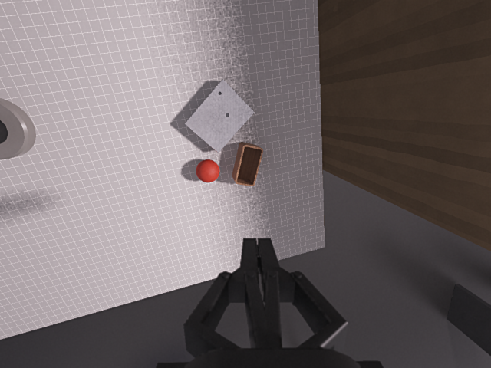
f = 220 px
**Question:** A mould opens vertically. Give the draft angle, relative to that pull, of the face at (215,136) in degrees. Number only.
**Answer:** 90

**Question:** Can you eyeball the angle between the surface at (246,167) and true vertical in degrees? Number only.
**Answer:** 89

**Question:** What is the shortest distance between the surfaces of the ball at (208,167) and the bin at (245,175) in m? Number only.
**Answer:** 0.029

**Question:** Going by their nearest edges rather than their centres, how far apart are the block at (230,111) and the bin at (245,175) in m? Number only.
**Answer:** 0.023

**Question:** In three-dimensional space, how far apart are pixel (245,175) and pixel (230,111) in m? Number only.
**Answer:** 0.128

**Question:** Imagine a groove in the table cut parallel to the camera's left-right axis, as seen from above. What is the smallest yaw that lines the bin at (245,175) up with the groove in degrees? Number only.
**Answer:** 76

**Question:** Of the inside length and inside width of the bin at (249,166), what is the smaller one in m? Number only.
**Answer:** 0.032

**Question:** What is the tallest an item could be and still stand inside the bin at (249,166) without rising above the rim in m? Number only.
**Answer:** 0.034

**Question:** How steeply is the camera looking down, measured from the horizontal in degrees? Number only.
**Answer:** 67

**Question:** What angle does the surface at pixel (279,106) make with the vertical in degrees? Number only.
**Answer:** 90

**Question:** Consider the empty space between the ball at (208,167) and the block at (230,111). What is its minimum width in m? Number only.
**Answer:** 0.018

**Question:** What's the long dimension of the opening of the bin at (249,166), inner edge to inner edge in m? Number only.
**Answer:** 0.068

